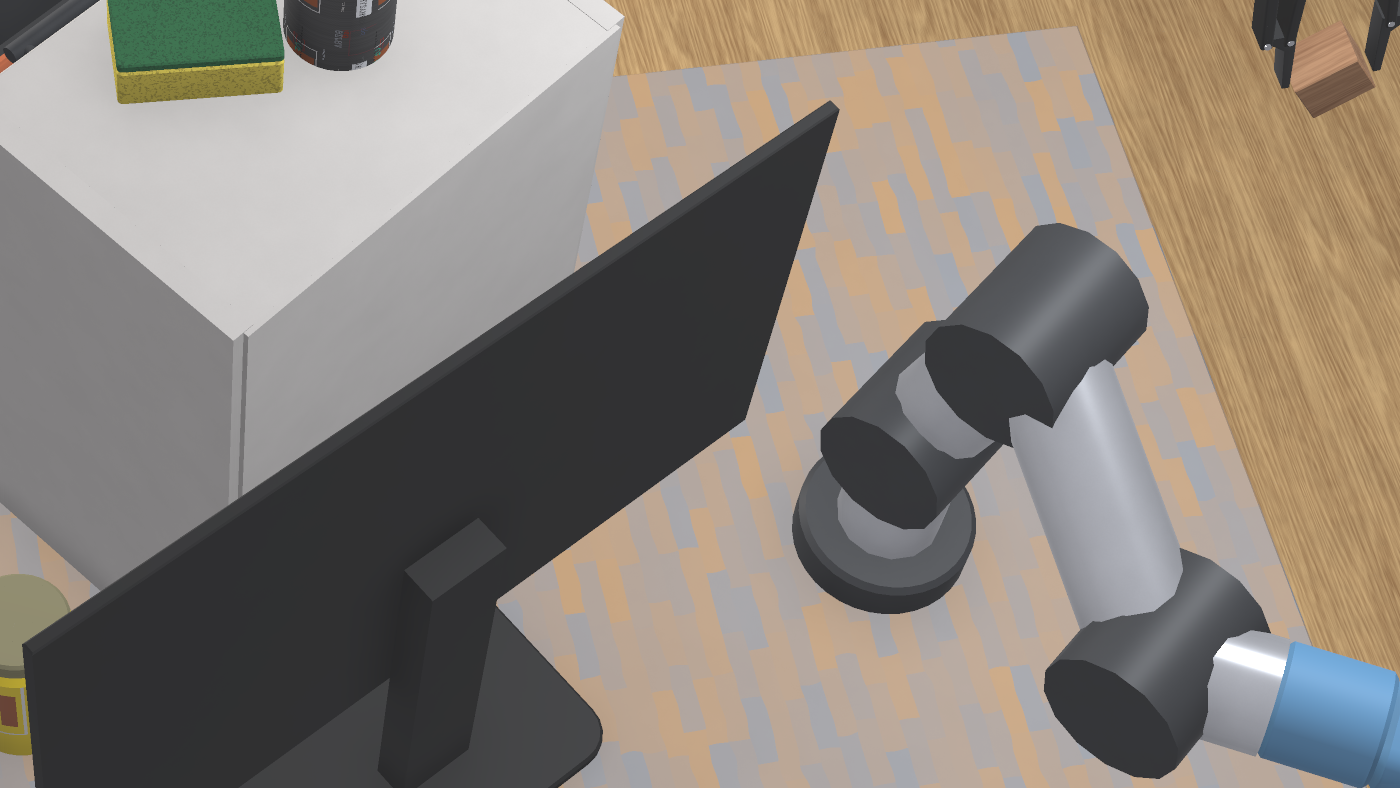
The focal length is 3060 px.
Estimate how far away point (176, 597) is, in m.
1.525
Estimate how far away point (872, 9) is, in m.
3.493
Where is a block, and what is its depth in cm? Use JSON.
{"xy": [1329, 70], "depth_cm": 195.4}
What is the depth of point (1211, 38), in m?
3.544
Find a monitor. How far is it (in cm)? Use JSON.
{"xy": [431, 534], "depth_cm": 171.7}
